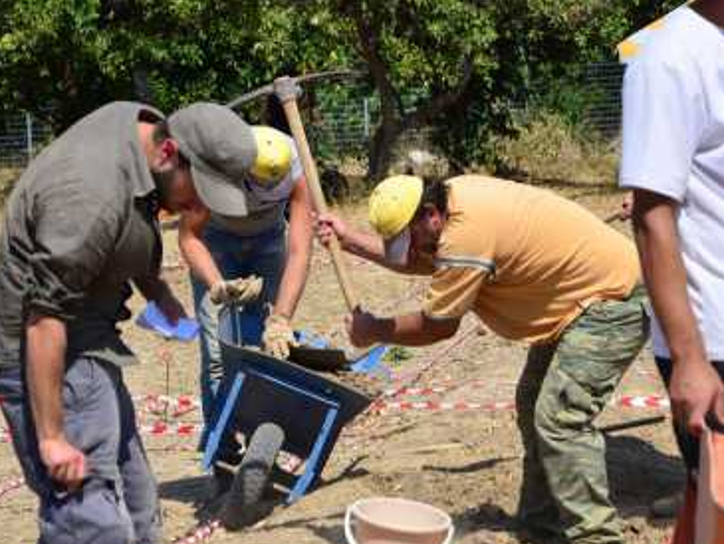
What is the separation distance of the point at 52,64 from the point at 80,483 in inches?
790

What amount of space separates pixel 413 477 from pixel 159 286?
9.71ft

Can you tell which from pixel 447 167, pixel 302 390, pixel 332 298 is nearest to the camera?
pixel 302 390

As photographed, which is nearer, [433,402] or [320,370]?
[320,370]

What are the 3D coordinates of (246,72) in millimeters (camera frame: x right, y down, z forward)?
(-1818, -3155, 23141)

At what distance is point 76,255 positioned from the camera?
11.8 feet

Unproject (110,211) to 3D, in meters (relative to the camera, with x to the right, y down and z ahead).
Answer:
(-0.63, -0.15, 3.67)

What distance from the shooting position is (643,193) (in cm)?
314

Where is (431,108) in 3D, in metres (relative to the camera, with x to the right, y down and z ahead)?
(0.93, -2.18, 19.36)

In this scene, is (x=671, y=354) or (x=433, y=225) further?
(x=433, y=225)

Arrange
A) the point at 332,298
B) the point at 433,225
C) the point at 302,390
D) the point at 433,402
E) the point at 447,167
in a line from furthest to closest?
the point at 447,167
the point at 332,298
the point at 433,402
the point at 302,390
the point at 433,225

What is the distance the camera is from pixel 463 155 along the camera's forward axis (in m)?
21.1

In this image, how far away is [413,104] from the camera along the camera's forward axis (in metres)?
21.6

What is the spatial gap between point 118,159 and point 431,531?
1.79 meters

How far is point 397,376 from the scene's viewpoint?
10370mm

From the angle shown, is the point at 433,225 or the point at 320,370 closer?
the point at 433,225

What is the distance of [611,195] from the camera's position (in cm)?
1803

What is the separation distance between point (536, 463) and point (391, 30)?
12694mm

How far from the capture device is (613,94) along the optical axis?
23881mm

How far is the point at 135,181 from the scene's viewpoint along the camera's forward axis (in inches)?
148

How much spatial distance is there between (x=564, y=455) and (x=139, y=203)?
212 cm

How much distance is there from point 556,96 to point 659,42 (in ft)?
65.2

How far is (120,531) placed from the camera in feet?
12.7
